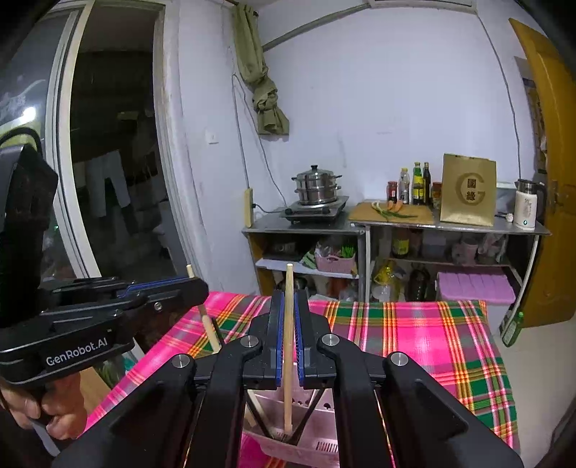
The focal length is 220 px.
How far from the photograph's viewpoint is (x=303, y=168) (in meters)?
1.53

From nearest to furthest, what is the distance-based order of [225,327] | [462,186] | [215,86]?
[225,327], [462,186], [215,86]

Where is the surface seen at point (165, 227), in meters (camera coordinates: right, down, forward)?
(-1.078, -0.125, 1.761)

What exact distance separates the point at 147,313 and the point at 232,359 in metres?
0.05

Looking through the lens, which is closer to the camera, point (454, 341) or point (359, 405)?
point (359, 405)

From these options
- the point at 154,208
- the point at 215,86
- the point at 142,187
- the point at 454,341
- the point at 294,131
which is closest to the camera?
the point at 454,341

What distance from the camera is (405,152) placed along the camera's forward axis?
3.809 ft

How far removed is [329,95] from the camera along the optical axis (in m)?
1.24

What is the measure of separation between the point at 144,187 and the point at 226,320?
2.78 meters

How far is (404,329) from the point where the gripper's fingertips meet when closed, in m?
0.40

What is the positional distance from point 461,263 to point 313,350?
4.712 feet

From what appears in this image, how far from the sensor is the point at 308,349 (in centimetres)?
7.6

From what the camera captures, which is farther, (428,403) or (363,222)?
(363,222)

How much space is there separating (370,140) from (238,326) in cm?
130.4

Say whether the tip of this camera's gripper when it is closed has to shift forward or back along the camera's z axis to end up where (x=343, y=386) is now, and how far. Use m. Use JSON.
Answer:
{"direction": "back", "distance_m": 0.073}

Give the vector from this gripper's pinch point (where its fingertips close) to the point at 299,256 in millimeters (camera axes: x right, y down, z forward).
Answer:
(78, 58, 1253)

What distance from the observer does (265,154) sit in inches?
58.62

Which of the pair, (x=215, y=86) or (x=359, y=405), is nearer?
(x=359, y=405)

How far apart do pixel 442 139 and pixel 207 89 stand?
1.43 metres

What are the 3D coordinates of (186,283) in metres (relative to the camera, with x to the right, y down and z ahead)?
(-0.063, 0.026, 0.127)

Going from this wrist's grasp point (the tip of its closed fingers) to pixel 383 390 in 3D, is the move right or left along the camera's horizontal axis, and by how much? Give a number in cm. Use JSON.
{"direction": "right", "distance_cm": 3.3}

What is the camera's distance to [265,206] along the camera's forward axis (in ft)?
5.01

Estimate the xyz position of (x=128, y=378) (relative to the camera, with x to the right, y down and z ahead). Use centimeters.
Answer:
(-35.9, 31.2, 33.2)

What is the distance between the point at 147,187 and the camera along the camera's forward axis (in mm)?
2511

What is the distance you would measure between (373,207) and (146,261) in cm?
284.5

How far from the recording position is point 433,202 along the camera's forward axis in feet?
3.59

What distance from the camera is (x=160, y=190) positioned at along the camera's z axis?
8.436 ft
